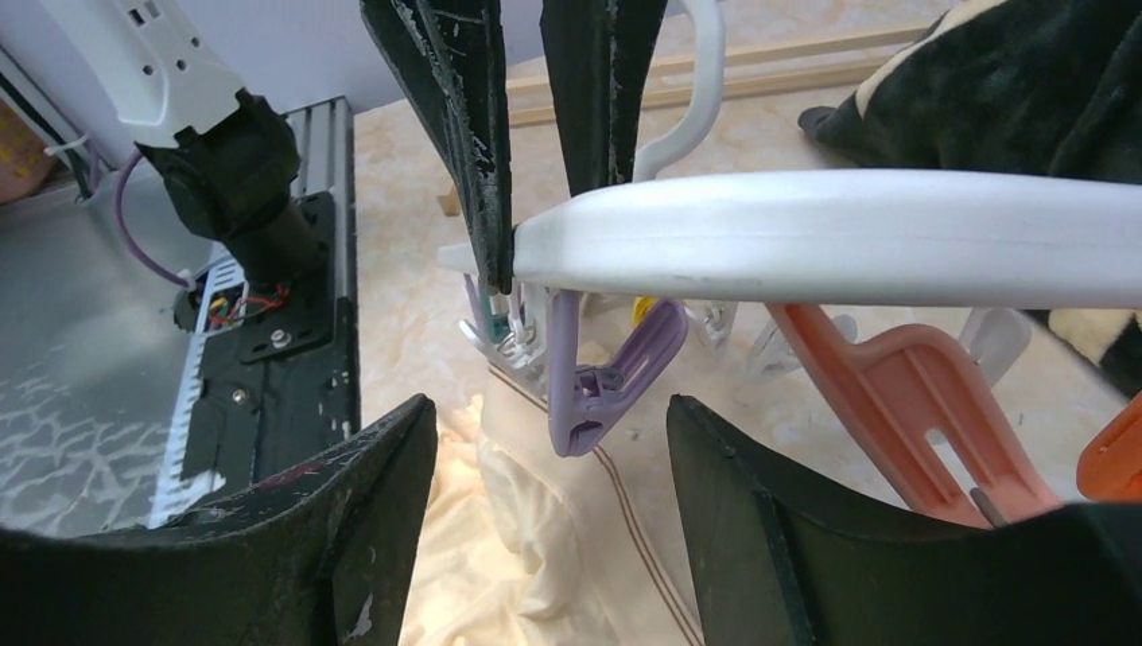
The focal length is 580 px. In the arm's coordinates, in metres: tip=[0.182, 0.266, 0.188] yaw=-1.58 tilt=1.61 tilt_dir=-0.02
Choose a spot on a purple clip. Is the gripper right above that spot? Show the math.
Purple clip: at (593, 390)
Going straight down, the gripper lands at: (556, 407)
Gap right in the picture ≈ 0.009 m
Gap up in the picture ≈ 0.006 m
Picture right, in the arm's axes = (cos(yaw), sin(yaw)) = (cos(-1.58), sin(-1.58)) = (-0.009, -1.000)
Picture up, in the arm's axes = (-sin(yaw), cos(yaw)) = (1.000, -0.009)
Move = gap right × picture right + gap up × picture up = 0.009 × (-0.009, -1.000) + 0.006 × (1.000, -0.009) = (0.006, -0.009) m
Goal = tip + move = (0.182, 0.266) + (0.006, -0.009) = (0.188, 0.257) m
Distance to move = √(0.006² + (-0.009)²) = 0.011 m
Lined up (within 0.02 m)? 0.011 < 0.02, so yes
